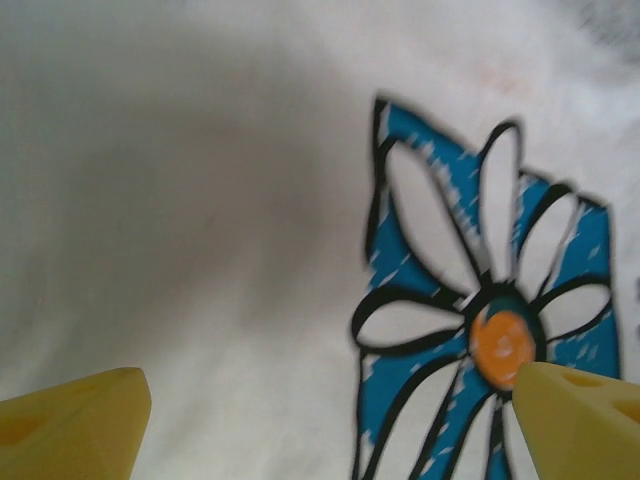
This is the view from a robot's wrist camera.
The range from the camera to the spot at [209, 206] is one hundred forty-three millimetres.
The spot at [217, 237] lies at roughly one hundred forty-three millimetres from the camera.
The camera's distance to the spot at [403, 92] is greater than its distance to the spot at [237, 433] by fifty-one millimetres.
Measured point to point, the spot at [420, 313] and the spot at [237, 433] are ninety-three millimetres apart.
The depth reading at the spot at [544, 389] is eighty-two millimetres.
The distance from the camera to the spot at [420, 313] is one hundred seventy-nine millimetres.
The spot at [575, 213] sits two hundred forty millimetres from the camera.
